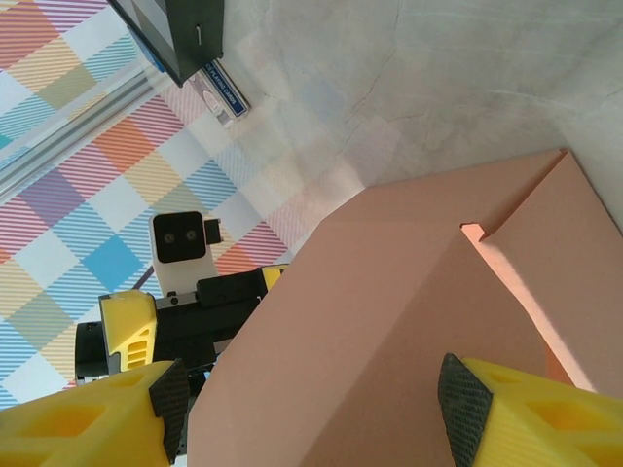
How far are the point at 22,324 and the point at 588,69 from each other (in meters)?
0.927

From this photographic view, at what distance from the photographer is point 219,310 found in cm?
31.8

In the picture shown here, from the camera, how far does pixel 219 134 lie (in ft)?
1.754

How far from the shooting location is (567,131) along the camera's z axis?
111mm

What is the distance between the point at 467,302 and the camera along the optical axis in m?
0.107

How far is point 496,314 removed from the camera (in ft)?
0.360

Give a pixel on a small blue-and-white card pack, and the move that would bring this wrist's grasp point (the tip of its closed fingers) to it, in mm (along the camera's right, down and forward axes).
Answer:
[219, 92], offset (-75, -155, 229)

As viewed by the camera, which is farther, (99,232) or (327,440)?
(99,232)

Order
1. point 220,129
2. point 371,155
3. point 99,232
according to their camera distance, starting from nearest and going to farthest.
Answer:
point 371,155 < point 220,129 < point 99,232

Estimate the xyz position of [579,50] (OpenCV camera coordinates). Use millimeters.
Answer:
(67, -45, 93)

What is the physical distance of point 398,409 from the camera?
0.317ft

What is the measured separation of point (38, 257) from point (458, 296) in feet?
2.829

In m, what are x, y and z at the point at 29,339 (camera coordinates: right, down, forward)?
(-0.545, 0.205, 0.744)

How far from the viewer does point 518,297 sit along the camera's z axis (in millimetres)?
112

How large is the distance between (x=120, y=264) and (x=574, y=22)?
83.5 cm

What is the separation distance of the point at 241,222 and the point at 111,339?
62.3cm

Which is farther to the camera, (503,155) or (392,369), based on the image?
(503,155)

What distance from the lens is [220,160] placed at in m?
0.711
